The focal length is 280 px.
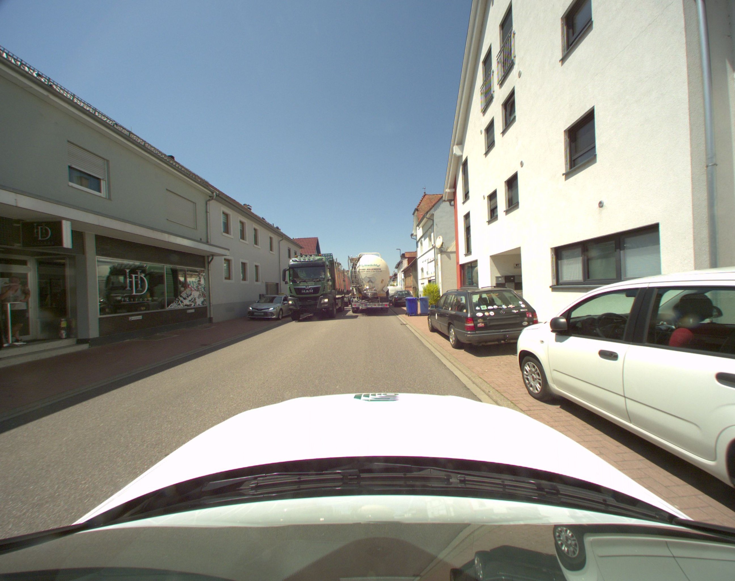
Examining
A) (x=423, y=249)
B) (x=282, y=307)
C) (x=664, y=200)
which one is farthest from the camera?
(x=423, y=249)

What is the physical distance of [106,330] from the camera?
8.62 metres

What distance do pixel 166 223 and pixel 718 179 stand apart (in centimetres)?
1563

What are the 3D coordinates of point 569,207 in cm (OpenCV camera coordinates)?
(501, -204, 699)

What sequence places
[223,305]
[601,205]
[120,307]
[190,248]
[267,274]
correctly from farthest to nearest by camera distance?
[267,274]
[223,305]
[190,248]
[120,307]
[601,205]

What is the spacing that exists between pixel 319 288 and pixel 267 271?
9.05m

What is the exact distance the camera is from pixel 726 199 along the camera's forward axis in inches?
170

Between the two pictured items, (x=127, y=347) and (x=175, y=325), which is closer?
(x=127, y=347)

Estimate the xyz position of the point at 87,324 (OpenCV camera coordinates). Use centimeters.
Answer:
(-840, 102, 810)

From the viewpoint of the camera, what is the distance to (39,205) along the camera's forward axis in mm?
6091

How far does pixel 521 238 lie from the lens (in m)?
9.32

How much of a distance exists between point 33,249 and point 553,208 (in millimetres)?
13248

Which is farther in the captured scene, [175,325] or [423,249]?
[423,249]

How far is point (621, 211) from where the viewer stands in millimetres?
5540

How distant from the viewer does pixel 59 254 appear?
7.58m

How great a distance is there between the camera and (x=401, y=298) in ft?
78.9

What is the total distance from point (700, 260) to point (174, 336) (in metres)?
14.1

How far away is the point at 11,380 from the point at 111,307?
3979mm

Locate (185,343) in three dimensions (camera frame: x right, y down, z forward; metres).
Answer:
(-6.16, 1.78, 9.08)

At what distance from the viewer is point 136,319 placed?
31.8 feet

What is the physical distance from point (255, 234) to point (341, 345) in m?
16.4

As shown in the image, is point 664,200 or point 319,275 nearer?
point 664,200

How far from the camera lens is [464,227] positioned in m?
15.4
